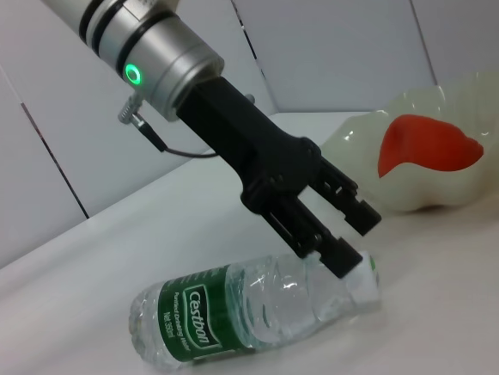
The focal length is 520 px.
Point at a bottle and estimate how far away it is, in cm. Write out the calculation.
Position in the image: (241, 315)
Endpoints: (130, 333), (377, 278)
Apparent size = √((377 - 130)² + (333 - 278)²) = 253 px
Actual size ≈ 17.5 cm
Depth = focal length × actual size / apparent size = 520 × 17.5 / 253 = 36.0 cm
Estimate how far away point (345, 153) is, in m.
0.528
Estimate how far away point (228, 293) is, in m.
0.339
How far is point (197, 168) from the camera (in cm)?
86.3
